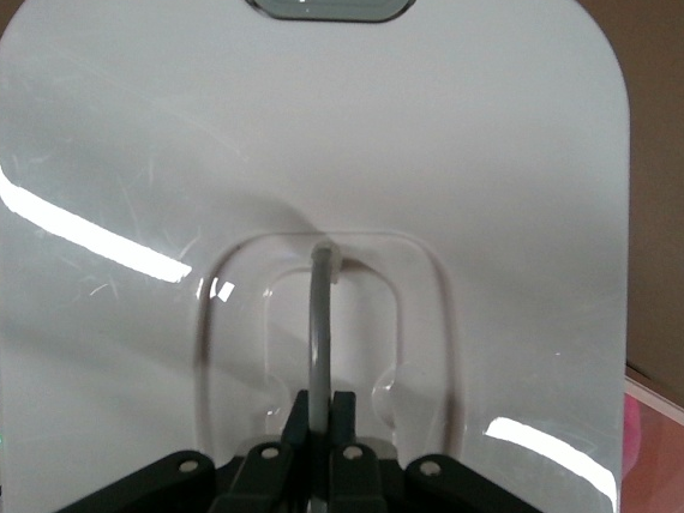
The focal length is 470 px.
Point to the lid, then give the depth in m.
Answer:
[207,145], 0.162 m

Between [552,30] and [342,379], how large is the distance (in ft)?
0.474

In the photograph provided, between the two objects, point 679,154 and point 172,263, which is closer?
point 172,263

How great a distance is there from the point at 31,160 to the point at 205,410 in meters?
0.106

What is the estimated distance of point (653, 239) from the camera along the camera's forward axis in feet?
1.712

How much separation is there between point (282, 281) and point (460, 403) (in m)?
0.079

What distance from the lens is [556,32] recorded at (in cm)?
16.0

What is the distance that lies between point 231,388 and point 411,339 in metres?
0.069

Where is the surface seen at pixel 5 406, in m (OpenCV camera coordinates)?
(-0.118, 0.053, 0.164)

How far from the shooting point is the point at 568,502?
0.173 metres

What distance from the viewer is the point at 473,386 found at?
0.170 meters

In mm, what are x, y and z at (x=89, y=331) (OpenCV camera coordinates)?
(-89, 26, 165)

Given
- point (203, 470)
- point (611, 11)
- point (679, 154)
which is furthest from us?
point (679, 154)

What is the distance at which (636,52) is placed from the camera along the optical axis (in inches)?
17.76

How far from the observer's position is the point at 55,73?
0.517ft

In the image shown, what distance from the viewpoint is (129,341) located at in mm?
165

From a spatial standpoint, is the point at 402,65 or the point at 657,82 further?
the point at 657,82

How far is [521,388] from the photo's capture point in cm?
16.8
